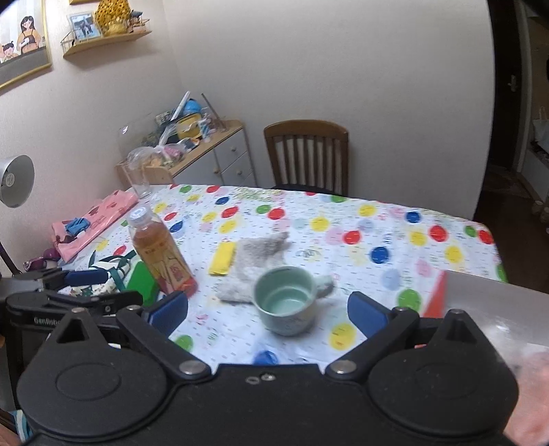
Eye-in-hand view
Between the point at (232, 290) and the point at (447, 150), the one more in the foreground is the point at (232, 290).
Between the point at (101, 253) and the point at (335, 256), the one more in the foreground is the point at (335, 256).
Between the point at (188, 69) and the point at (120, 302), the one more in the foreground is the point at (120, 302).
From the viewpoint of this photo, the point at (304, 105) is 108 cm away.
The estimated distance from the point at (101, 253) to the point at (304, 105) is 103 cm.
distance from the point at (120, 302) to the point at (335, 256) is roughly 36 cm
